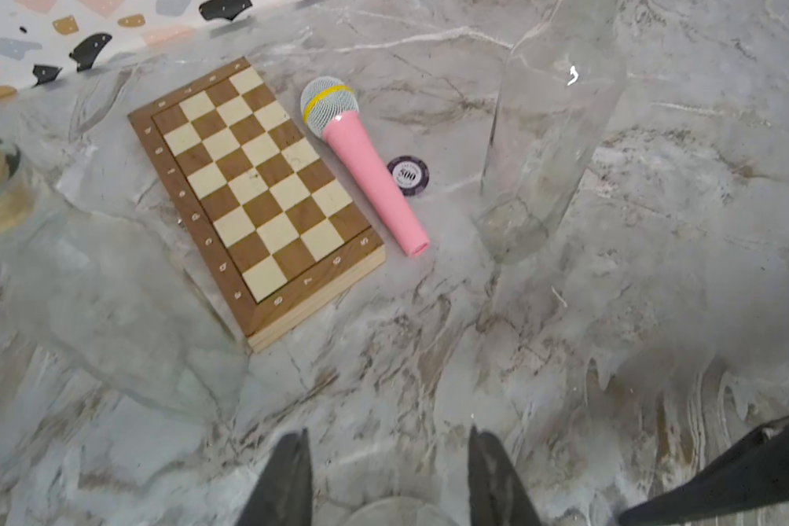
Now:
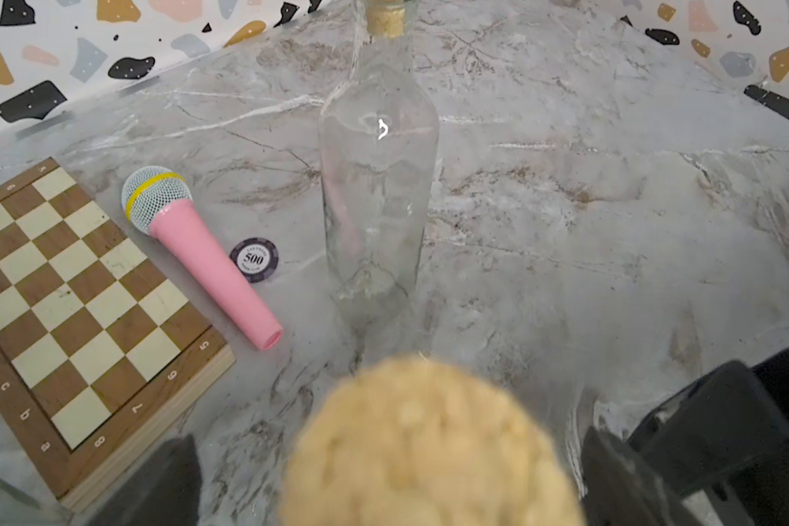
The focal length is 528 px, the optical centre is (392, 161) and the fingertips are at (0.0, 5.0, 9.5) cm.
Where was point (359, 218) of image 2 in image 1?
[518, 156]
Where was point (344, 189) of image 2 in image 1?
[512, 127]
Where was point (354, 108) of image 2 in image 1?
[546, 52]
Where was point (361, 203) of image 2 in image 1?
[524, 142]
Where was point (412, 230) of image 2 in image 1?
[560, 174]
